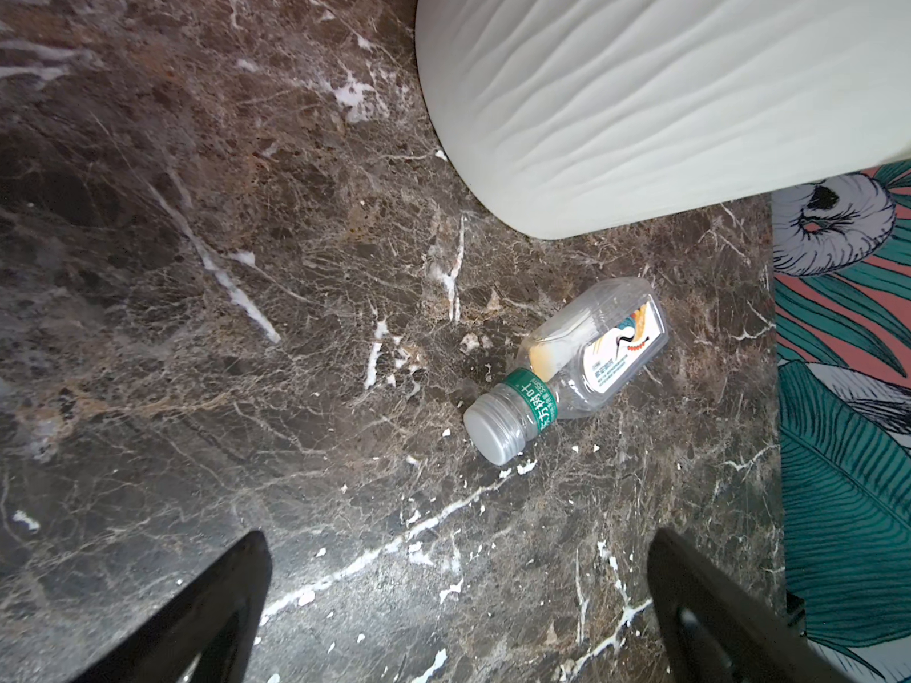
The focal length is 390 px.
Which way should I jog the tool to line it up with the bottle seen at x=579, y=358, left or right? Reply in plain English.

To grasp the bottle seen at x=579, y=358, the jaws have to slide right.

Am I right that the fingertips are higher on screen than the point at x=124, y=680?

Yes.

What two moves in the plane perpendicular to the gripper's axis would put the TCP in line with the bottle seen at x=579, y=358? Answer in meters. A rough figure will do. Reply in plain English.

To line the gripper up with the bottle seen at x=579, y=358 in its own frame, it should move 0.08 m right and 0.04 m down.

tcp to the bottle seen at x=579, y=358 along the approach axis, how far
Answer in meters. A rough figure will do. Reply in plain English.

Moving straight along its axis, the tool tip reaches the level of the bottle seen at x=579, y=358 after 0.15 m.

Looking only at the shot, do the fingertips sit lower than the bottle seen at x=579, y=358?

Yes.

